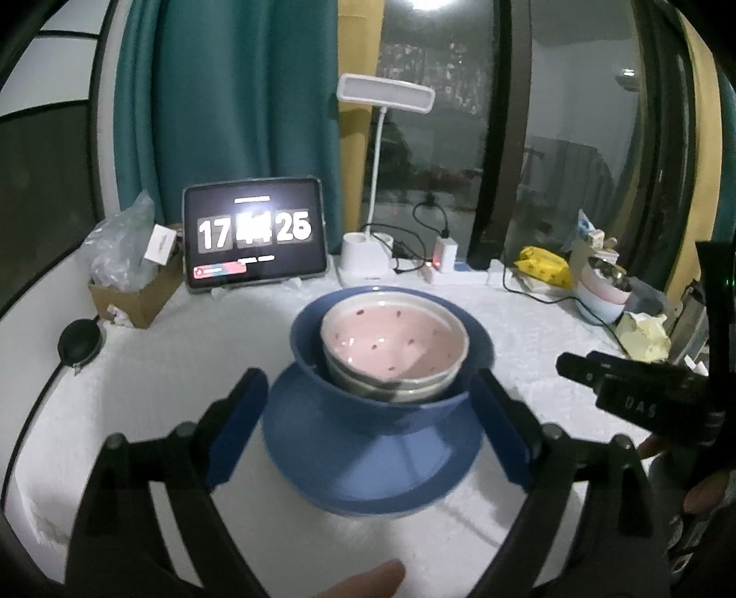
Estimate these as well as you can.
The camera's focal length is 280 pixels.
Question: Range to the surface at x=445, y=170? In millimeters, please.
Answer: 624mm

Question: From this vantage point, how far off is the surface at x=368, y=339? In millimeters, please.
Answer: 276mm

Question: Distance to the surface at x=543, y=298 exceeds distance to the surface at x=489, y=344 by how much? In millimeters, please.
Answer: 280mm

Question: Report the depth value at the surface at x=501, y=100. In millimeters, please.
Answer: 487mm

